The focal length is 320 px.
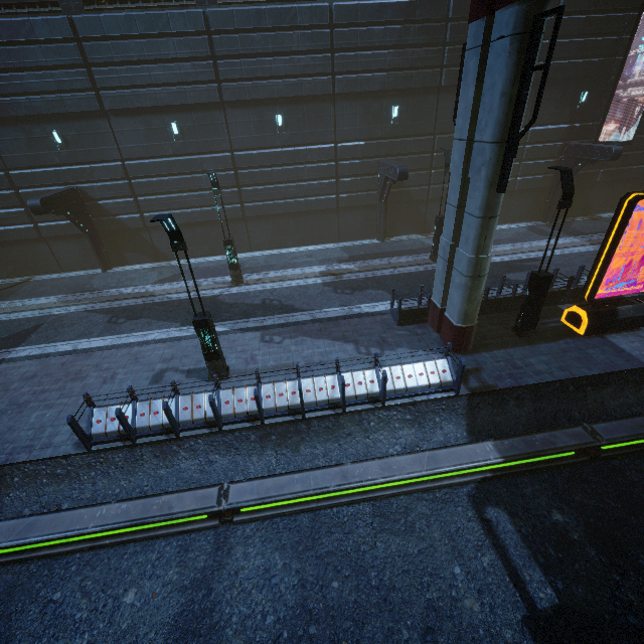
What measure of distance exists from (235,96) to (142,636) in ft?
68.8

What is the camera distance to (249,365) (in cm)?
1162

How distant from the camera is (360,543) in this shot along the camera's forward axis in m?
7.58

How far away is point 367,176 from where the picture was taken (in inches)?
787

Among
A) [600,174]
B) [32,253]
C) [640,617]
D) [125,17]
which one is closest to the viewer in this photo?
[640,617]

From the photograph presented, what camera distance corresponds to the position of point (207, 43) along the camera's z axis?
15688 millimetres

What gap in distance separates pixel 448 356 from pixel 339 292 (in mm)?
7091

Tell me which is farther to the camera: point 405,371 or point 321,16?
point 321,16

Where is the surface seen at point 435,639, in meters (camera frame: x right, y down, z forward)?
(2.16, 6.06, 6.14)

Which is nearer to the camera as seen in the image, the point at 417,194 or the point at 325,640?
the point at 325,640

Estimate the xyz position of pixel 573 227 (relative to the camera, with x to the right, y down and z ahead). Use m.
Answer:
(16.79, -6.29, 21.53)

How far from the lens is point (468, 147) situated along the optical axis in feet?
29.5

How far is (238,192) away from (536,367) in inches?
696

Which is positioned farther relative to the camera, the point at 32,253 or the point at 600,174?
the point at 600,174

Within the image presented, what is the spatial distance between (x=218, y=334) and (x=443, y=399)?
29.5 ft

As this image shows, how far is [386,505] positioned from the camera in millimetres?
8273

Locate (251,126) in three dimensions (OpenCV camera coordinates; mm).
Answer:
(-3942, -10874, 17891)

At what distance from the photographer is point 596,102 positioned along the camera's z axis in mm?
19641

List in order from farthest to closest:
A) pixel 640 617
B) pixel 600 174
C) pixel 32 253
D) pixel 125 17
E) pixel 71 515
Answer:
1. pixel 600 174
2. pixel 32 253
3. pixel 125 17
4. pixel 71 515
5. pixel 640 617

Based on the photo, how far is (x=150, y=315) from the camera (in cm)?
1520

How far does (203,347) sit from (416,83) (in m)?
18.1

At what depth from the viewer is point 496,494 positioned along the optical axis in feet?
27.3

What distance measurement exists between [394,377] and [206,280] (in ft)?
41.7
